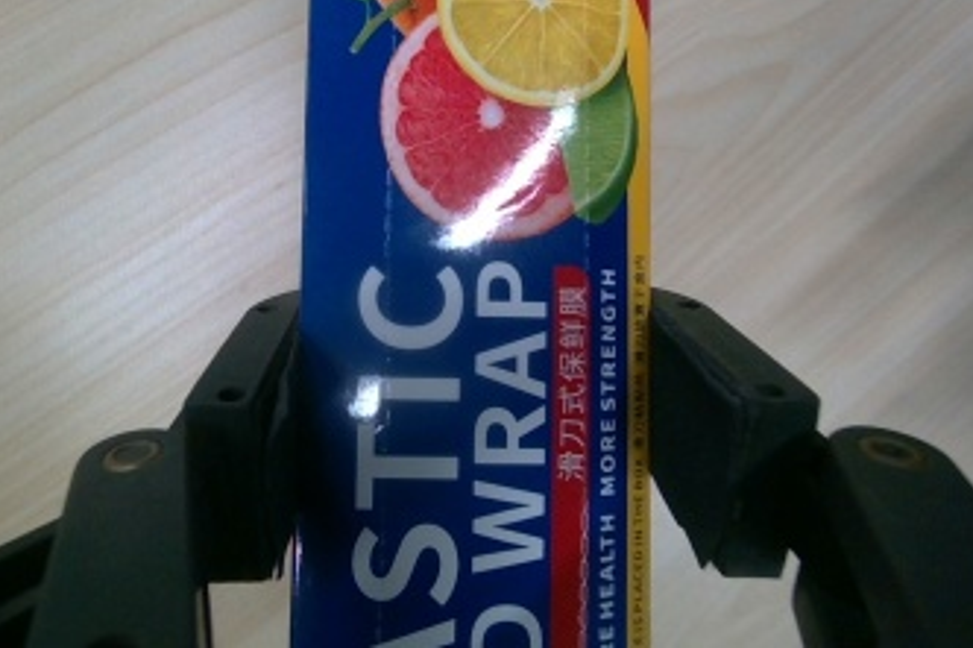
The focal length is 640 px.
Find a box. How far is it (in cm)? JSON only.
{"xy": [476, 291], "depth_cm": 8.9}
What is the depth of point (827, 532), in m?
0.07
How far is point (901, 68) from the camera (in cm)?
25.9
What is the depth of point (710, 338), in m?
0.08
